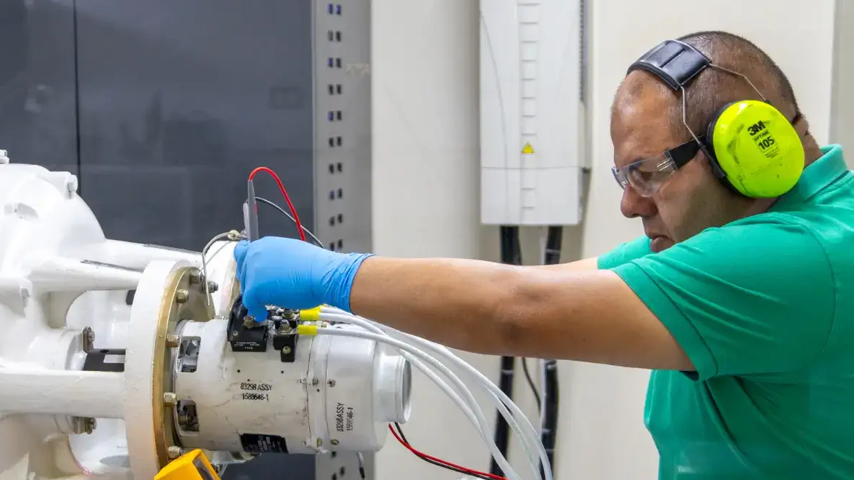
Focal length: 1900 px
Question: Guess how far the white cylindrical machine component at (286, 392) is from the lens.
Answer: 1.96 m

Question: What's the biggest dimension of the white cylindrical machine component at (286, 392)?
Answer: 0.24 m

